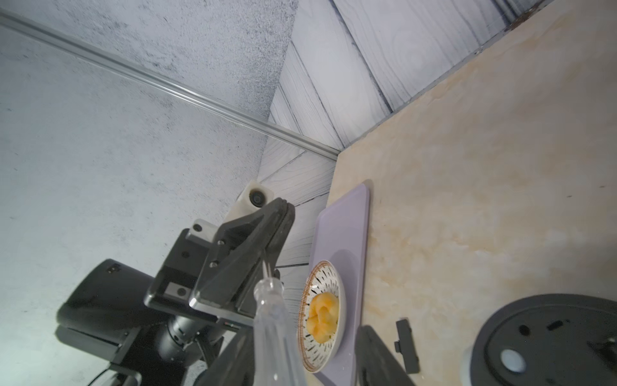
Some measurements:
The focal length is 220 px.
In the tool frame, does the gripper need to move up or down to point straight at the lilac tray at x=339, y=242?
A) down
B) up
A) down
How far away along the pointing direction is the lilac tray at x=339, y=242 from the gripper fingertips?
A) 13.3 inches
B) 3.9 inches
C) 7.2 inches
A) 13.3 inches
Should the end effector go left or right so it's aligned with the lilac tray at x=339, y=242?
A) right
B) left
A) right
